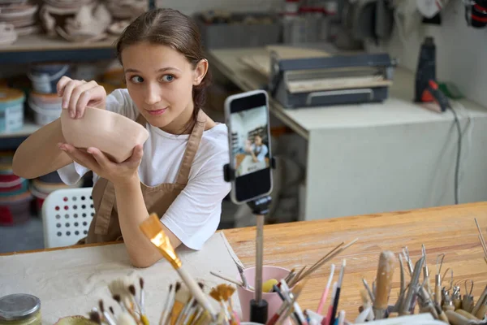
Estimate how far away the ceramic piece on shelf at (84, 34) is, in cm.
270.3
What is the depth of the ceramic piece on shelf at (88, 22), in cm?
269.1
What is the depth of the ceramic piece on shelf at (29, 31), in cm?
275.0
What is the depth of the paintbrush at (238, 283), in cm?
93.2
